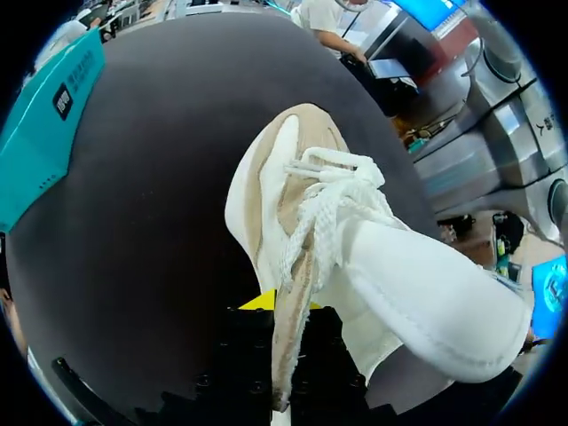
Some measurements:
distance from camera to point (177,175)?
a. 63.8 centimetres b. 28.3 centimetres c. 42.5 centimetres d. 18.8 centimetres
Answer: d.
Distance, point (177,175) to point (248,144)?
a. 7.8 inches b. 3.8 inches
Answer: b.
